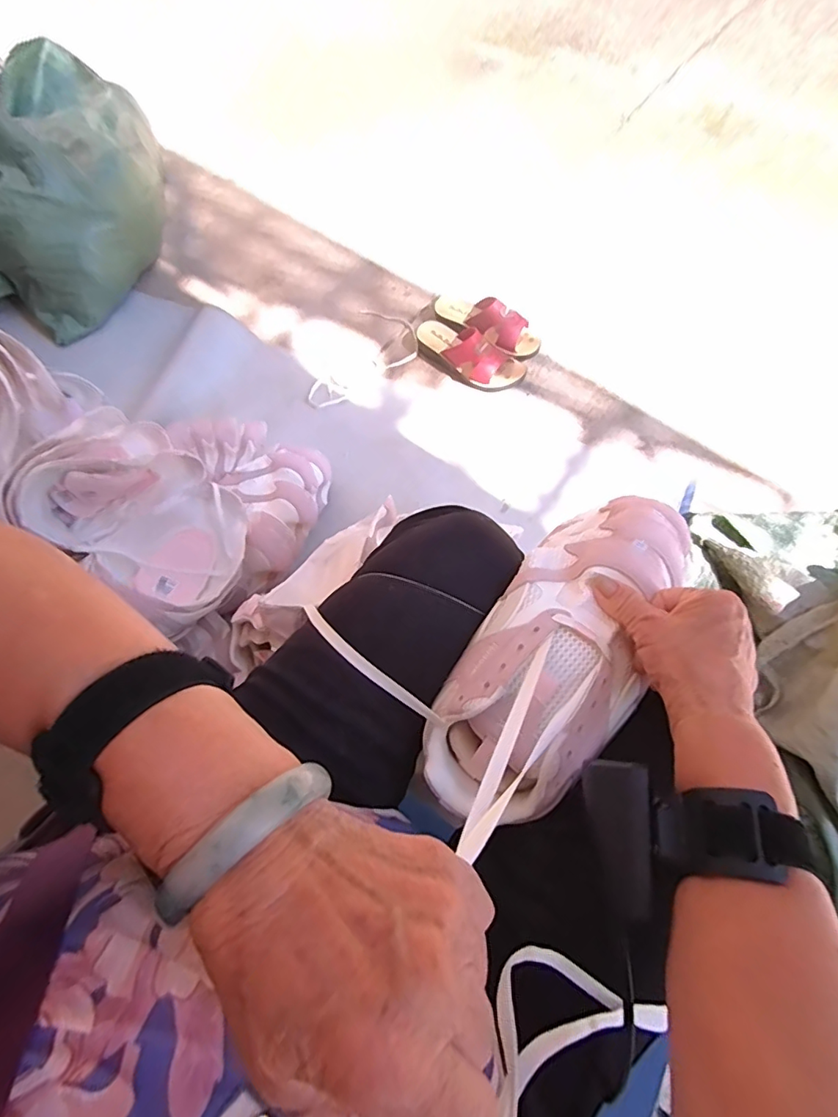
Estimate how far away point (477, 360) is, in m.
0.955
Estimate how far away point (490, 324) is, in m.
0.985
